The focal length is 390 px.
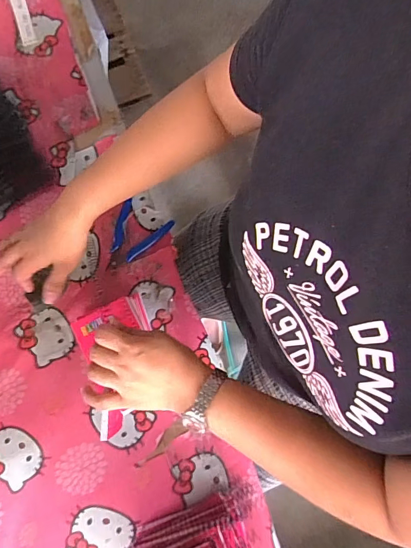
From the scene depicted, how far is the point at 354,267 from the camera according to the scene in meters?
0.27

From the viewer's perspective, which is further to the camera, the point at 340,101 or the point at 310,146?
the point at 310,146

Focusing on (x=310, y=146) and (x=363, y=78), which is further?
(x=310, y=146)

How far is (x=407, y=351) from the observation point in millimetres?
263

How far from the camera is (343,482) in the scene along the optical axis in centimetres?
34.4

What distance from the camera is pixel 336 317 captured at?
0.975 ft

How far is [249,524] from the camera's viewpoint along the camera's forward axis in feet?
1.64

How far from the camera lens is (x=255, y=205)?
1.128 ft

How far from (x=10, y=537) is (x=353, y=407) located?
0.49 metres

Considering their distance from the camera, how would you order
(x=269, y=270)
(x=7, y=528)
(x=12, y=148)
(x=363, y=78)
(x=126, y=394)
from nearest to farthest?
(x=363, y=78) → (x=269, y=270) → (x=126, y=394) → (x=7, y=528) → (x=12, y=148)

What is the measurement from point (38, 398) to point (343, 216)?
481 millimetres

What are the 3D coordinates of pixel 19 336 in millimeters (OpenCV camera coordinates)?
(-267, 91, 563)

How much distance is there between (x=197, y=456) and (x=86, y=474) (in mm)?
152

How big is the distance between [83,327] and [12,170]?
27.8cm

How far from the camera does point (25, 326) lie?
56.8cm

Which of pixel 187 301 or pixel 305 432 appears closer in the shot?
pixel 305 432

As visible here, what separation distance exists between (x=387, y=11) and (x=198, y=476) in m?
0.53

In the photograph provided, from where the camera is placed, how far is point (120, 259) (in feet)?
1.94

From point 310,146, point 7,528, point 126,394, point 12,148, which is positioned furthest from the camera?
point 12,148

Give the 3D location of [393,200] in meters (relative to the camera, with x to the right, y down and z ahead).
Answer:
(0.116, -0.045, 0.241)

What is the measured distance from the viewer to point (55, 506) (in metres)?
0.52

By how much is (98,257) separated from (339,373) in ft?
1.32

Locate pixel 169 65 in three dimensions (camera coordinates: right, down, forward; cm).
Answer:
(-12.6, -73.7, 138.3)
